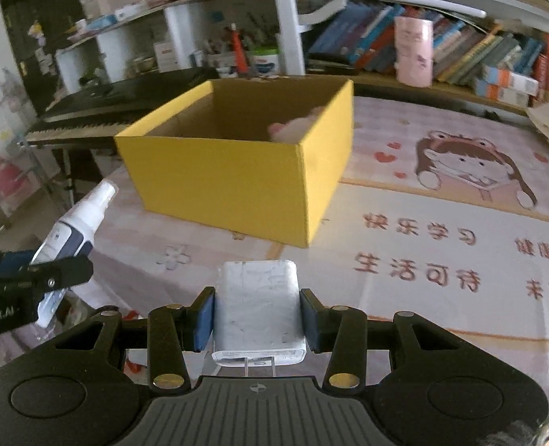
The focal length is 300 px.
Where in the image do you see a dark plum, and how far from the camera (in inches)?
This image doesn't seem to have a dark plum in it.
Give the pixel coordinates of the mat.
467,205
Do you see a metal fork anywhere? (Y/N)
N
